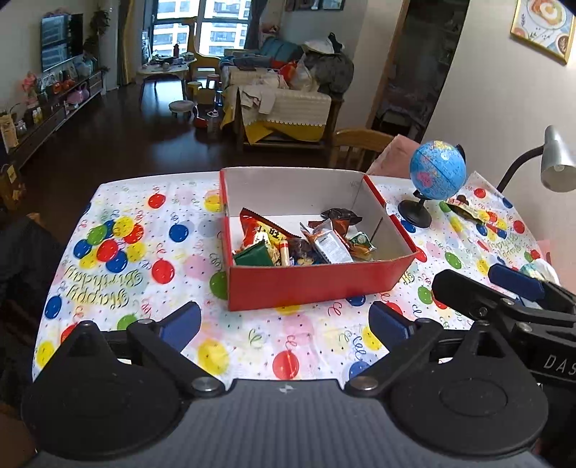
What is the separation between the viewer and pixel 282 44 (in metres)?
2.78

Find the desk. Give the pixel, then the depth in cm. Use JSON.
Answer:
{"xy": [151, 259], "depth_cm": 40.2}

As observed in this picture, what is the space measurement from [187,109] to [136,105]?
98.4 cm

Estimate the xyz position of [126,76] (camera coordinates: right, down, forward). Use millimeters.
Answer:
(-2631, -2715, 3276)

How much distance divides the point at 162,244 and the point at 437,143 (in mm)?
588

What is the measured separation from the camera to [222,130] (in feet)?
7.41

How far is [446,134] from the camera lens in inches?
41.33

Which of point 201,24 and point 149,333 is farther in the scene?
point 201,24

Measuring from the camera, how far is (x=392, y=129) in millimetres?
3151

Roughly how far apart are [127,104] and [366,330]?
12.233 ft

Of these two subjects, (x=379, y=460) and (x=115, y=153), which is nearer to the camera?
(x=379, y=460)

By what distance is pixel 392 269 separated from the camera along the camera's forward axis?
1.222 feet

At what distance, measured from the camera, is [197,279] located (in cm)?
39.5

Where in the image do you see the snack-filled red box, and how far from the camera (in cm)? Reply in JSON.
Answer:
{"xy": [317, 284], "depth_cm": 35.5}

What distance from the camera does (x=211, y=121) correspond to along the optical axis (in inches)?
84.53

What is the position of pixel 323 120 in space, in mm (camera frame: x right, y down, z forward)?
(294, -934, 1949)

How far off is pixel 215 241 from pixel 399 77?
5.03m

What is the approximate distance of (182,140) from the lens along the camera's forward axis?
2.20m
